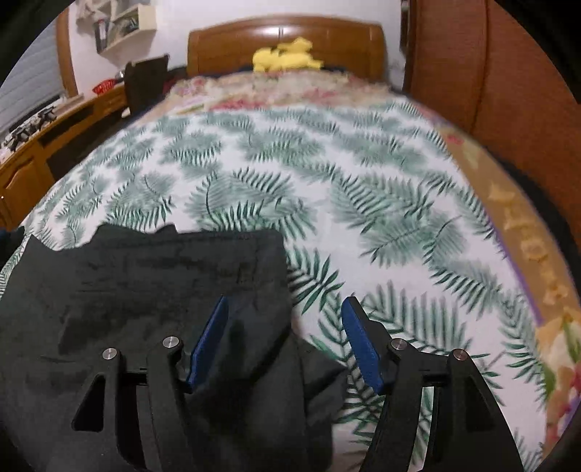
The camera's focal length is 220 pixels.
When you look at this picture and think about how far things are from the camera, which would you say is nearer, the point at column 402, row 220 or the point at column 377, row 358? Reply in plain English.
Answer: The point at column 377, row 358 is closer.
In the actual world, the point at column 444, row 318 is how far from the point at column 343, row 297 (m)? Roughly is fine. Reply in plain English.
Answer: roughly 0.11 m
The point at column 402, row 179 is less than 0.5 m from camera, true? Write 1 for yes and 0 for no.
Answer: 1
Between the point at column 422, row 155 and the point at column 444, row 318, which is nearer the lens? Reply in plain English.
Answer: The point at column 444, row 318.
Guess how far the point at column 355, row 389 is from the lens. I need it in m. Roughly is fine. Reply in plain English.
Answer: Depth: 0.14 m.
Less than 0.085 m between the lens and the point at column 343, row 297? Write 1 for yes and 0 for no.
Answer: 0
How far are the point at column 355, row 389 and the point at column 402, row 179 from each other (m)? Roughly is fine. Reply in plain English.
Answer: Around 0.31 m, point to point.
